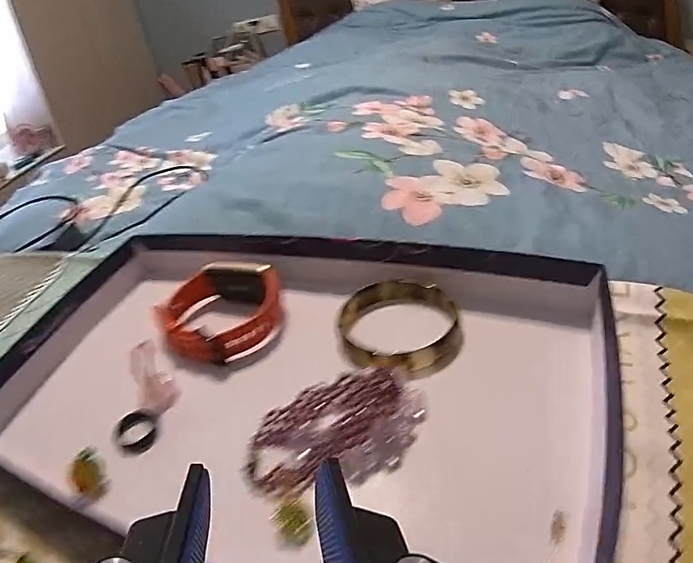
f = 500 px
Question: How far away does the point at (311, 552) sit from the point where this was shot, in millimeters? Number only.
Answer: 155

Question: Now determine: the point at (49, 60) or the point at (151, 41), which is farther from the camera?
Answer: point at (151, 41)

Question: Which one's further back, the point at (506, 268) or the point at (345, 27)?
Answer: point at (345, 27)

